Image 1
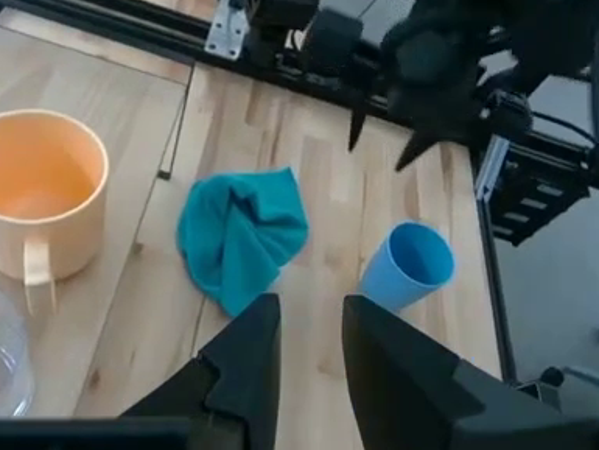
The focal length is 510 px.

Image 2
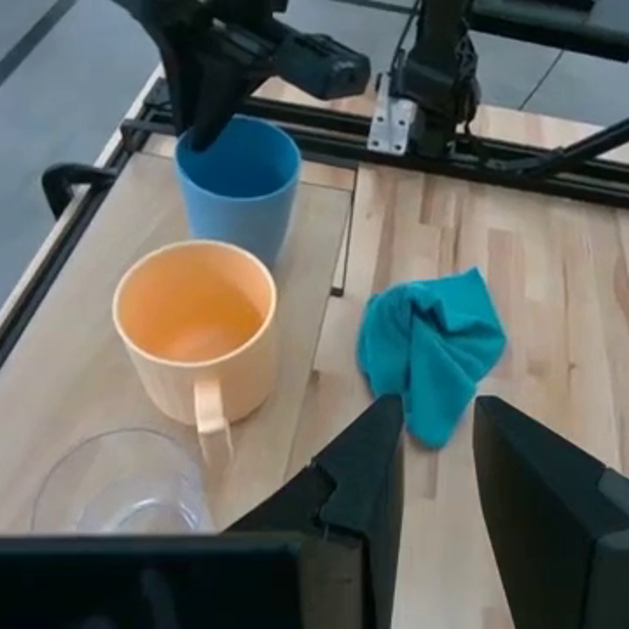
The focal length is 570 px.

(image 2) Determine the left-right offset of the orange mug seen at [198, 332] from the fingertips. 5.7 in to the left
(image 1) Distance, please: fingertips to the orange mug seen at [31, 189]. 12.9 in
